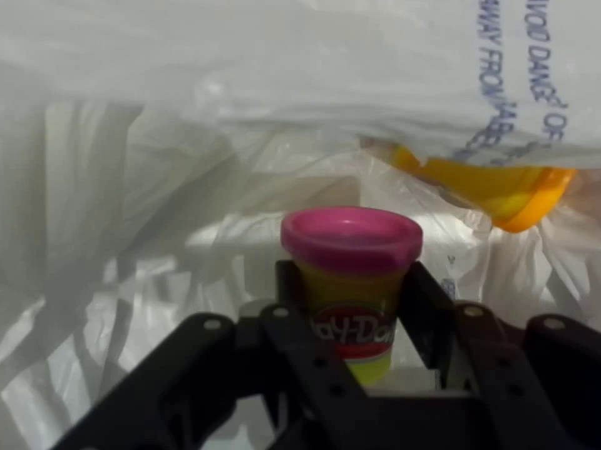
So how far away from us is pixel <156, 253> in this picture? 22.0 cm
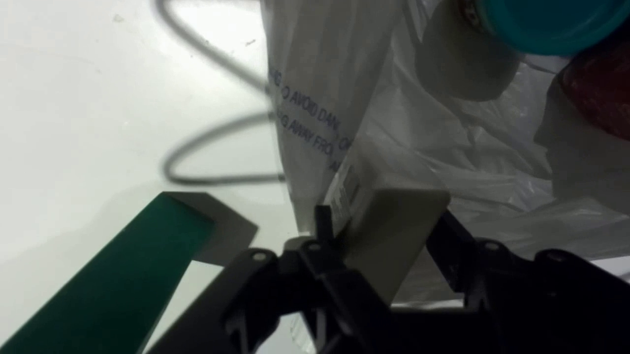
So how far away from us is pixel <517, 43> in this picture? 12.2 cm
